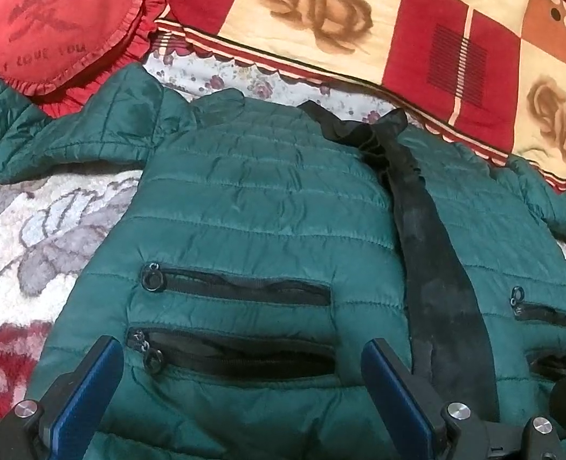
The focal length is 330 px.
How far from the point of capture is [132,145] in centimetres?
27.6

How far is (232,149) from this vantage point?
0.962 ft

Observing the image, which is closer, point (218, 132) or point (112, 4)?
point (218, 132)

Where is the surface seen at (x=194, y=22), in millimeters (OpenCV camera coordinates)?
(-130, -338, 449)

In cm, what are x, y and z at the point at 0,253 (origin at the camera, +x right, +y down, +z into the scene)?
(-24.0, 1.5, 21.0)

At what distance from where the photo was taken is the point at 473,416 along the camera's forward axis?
0.066 meters

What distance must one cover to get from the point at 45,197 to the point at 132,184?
103 mm

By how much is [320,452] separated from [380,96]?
19.61 inches

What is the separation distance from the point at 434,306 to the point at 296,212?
0.113 m

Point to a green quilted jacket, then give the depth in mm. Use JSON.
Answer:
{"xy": [257, 239], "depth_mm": 213}

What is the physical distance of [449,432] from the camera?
0.064 meters

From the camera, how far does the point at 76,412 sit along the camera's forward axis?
6.4cm

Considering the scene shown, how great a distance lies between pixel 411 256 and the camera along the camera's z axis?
0.210m

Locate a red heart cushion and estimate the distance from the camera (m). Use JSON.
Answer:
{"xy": [41, 23], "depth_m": 0.334}

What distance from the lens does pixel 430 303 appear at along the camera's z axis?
0.636 feet

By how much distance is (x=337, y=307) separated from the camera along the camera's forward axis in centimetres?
17.9

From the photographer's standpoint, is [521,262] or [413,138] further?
[413,138]

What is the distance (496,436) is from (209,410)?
120mm
